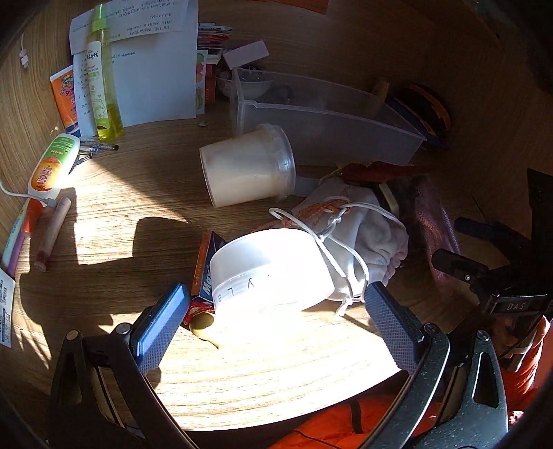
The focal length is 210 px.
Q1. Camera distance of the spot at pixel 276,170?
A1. 15.2 centimeters.

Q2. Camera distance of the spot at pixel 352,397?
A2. 10.2 centimeters.

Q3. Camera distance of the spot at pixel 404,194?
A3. 14.8 centimeters.

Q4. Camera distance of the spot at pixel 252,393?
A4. 9.9 centimeters.

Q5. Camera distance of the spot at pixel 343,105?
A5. 32.8 centimeters.

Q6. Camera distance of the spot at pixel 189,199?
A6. 18.2 centimeters.

